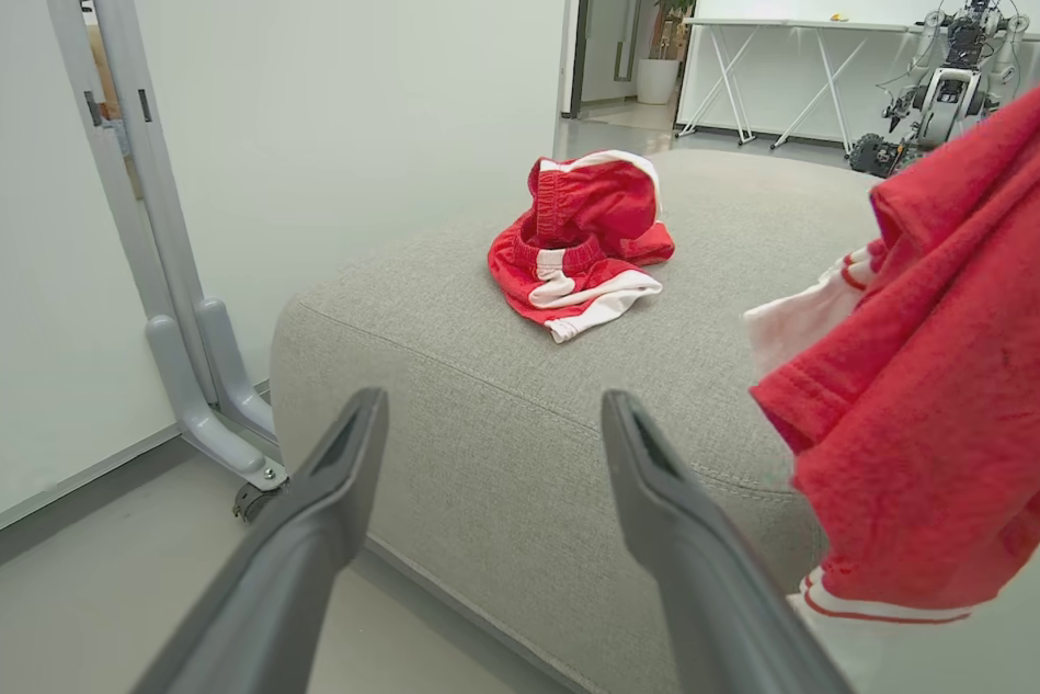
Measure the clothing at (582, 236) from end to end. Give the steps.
Real size ≈ 14.4 cm
Opposite edges: (493, 275), (658, 204)
Apparent size = √((658 − 493)² + (275 − 204)²) = 180 px
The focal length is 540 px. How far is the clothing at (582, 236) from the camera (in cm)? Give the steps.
Depth = focal length × real size / apparent size = 540 × 14.4 / 180 = 43.2 cm
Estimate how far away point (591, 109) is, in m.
4.345
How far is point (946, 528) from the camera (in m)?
0.175
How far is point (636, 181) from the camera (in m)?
0.426
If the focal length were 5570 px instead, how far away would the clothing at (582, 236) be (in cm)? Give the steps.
Depth = focal length × real size / apparent size = 5570 × 14.4 / 180 = 445.6 cm
